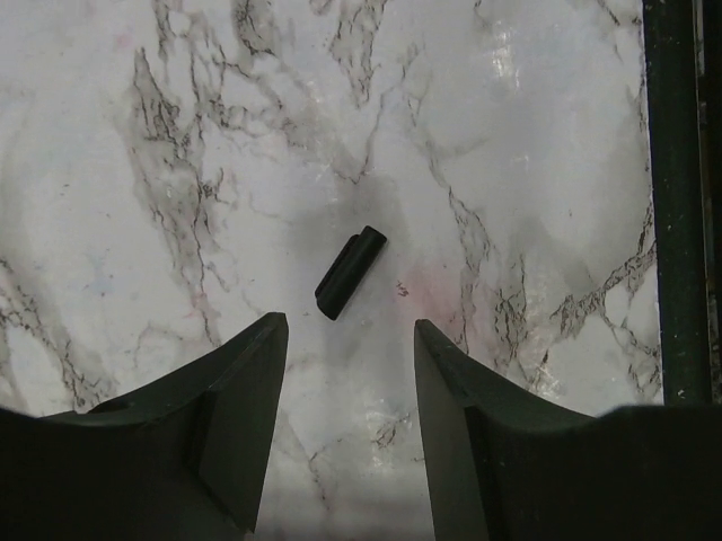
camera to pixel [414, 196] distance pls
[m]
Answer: 0.188 metres or so.
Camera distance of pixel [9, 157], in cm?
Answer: I'd estimate 20.2 centimetres.
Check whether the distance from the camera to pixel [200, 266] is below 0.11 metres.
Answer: No
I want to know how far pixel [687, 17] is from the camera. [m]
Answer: 0.173 metres.
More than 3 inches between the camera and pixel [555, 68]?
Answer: Yes
